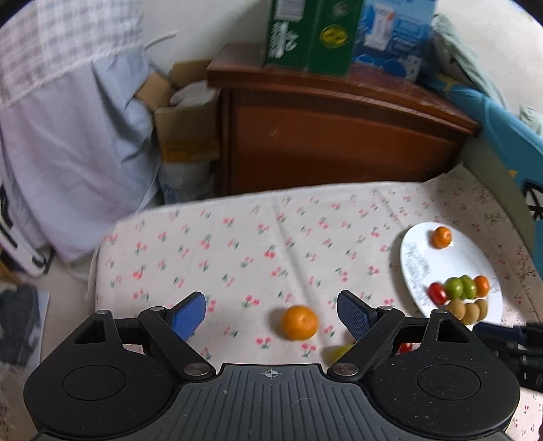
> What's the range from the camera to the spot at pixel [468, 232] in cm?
Approx. 36 cm.
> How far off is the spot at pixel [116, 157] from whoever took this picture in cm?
Approx. 40 cm.
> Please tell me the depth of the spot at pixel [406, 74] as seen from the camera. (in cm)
Approx. 44 cm.
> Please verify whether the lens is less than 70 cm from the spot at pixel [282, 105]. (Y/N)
Y.
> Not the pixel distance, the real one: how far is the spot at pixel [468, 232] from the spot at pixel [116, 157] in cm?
Approx. 67 cm.
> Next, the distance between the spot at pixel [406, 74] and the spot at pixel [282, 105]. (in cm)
Approx. 38 cm.
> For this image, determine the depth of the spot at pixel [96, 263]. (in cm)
Approx. 26 cm.
